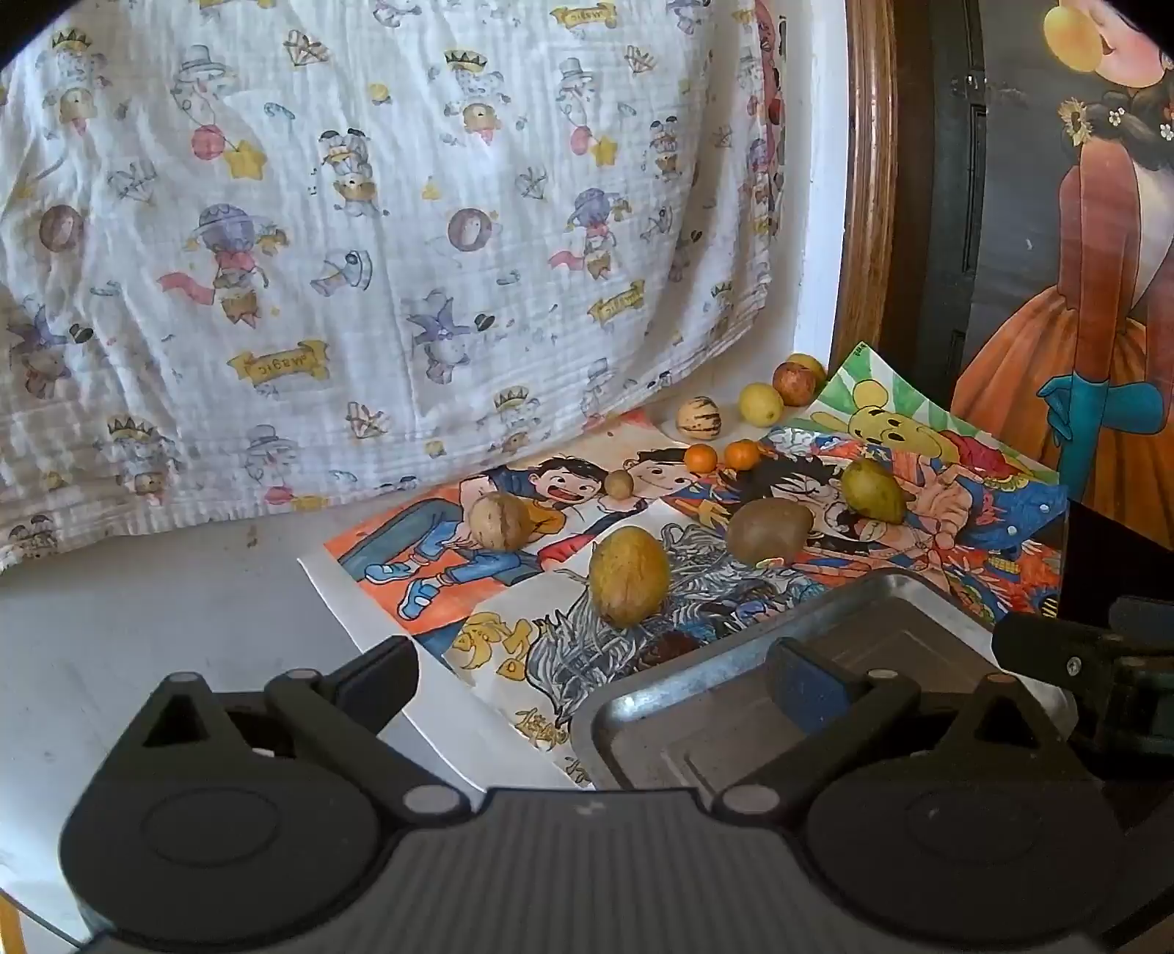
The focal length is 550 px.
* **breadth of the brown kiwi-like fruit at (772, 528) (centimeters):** 5
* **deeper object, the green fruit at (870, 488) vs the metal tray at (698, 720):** green fruit
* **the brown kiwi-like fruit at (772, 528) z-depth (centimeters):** 39
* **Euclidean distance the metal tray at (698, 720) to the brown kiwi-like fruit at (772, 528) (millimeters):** 167
